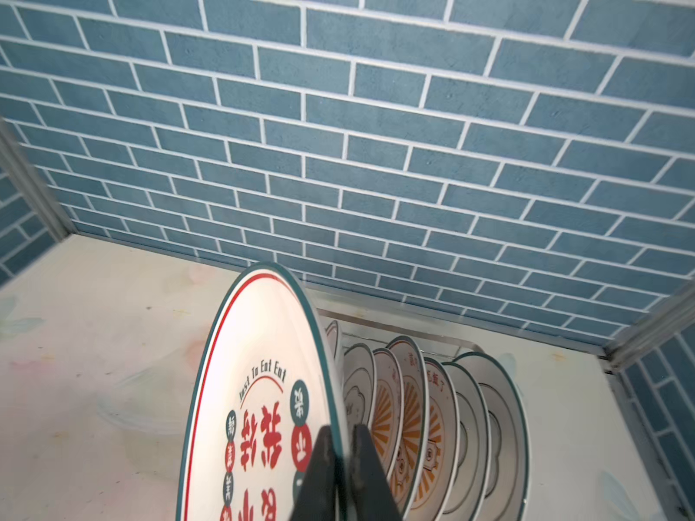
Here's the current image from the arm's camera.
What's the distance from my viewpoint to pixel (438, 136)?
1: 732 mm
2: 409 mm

2

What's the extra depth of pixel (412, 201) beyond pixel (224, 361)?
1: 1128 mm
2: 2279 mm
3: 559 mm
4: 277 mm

4

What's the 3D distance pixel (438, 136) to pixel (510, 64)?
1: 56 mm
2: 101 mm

2

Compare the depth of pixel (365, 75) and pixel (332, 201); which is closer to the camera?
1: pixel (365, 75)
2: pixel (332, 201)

1

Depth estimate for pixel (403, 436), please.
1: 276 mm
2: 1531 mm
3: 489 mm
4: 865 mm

1

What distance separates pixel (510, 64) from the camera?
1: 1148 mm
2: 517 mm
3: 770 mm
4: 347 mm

4

